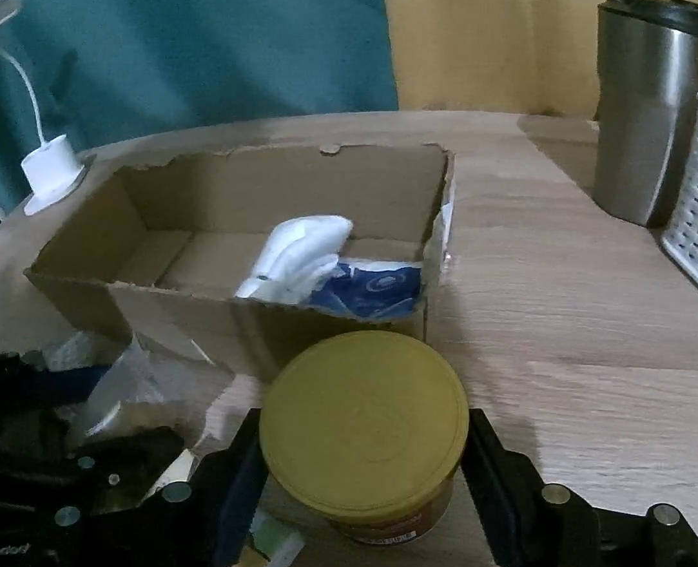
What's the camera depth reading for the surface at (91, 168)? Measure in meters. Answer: 0.520
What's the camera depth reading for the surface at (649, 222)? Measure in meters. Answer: 0.232
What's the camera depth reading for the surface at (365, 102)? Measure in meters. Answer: 0.462
